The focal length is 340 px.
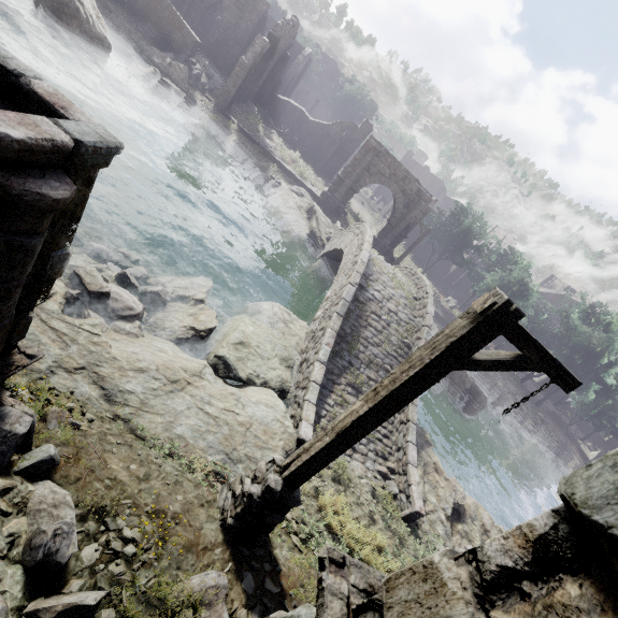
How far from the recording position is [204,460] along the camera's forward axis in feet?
18.8

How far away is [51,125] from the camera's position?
2.65 m

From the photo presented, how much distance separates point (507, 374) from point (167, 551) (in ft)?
139

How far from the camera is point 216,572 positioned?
401cm

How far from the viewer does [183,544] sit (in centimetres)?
416

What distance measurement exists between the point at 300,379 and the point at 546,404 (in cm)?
4875

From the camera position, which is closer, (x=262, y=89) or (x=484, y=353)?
(x=484, y=353)

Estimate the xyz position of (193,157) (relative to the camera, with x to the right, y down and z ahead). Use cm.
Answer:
(-701, -929, 2153)

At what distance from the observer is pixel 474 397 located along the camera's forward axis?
23.4m

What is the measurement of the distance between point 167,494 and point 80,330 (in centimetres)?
336

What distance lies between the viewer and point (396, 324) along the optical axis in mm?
13682

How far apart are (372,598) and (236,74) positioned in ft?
98.4

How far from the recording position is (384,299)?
13971 millimetres

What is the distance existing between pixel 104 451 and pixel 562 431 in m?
51.3

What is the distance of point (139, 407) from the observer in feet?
19.4

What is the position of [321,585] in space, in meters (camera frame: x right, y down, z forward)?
(0.09, 1.83, 2.25)

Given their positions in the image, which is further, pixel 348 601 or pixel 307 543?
pixel 307 543

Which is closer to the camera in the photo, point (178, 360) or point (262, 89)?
point (178, 360)

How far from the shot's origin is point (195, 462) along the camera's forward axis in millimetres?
5659

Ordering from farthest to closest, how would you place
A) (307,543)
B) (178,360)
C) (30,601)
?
(178,360)
(307,543)
(30,601)

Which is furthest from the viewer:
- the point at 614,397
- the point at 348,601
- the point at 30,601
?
the point at 614,397

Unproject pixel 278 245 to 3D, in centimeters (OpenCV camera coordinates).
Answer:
(-175, -376, 2061)

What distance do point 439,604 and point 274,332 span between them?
10.1 m
